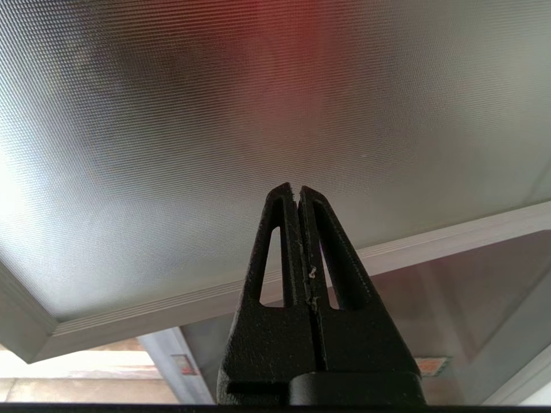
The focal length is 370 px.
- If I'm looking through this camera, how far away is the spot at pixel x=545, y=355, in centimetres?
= 59.1
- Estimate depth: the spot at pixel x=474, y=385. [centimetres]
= 67.2
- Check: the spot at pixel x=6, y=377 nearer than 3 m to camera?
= Yes
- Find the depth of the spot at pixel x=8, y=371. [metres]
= 1.121
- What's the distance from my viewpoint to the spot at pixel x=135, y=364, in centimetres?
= 108.0
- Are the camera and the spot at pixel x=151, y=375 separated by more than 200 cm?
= No
